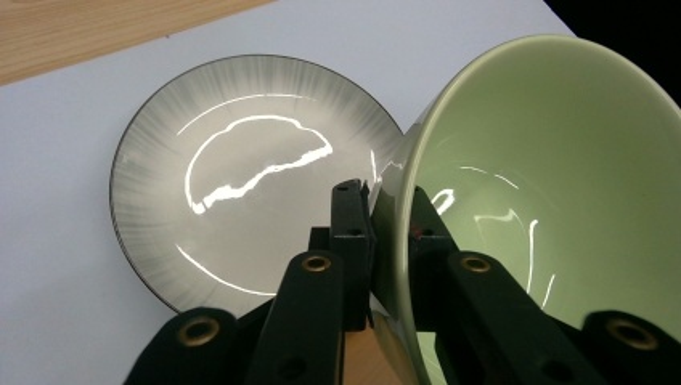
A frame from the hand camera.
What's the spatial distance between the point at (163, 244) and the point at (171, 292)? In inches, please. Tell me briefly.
1.2 inches
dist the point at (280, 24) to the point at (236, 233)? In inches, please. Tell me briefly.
Approximately 7.2 inches.
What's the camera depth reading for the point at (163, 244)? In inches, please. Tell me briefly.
Close to 7.6 inches.
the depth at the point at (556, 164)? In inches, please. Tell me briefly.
6.4 inches.
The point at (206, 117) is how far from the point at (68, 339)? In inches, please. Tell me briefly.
approx 5.7 inches
